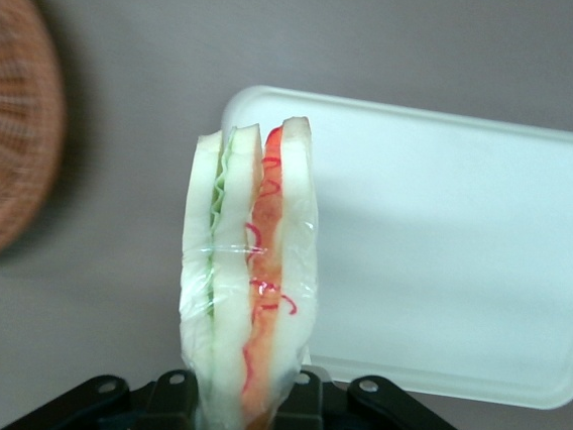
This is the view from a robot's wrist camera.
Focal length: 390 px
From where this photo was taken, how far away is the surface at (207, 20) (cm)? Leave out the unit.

32.6

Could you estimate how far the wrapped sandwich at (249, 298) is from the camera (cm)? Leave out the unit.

12.3

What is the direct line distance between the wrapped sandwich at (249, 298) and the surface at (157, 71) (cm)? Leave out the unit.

27.7

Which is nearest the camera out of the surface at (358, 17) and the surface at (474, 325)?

surface at (358, 17)

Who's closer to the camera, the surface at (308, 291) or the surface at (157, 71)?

surface at (308, 291)

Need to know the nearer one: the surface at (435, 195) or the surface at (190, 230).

surface at (190, 230)

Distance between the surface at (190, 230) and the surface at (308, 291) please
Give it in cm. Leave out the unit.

4.8

